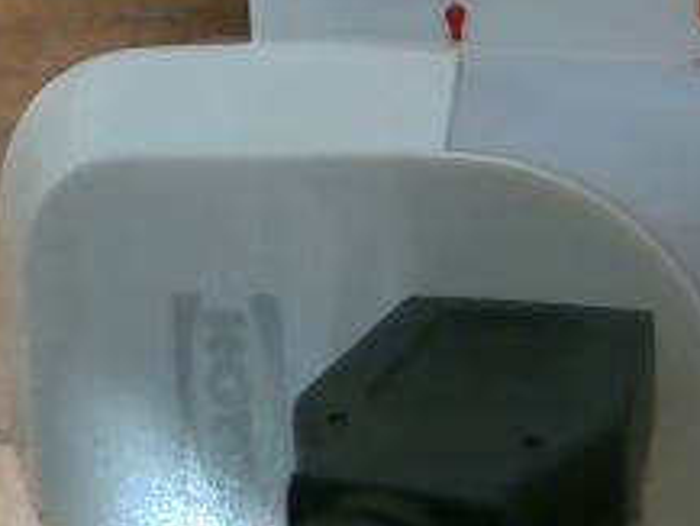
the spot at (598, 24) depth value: 3.8in
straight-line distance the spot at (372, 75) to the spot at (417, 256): 0.5in
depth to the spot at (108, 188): 3.0in
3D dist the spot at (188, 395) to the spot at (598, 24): 2.0in
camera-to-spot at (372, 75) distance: 2.9in
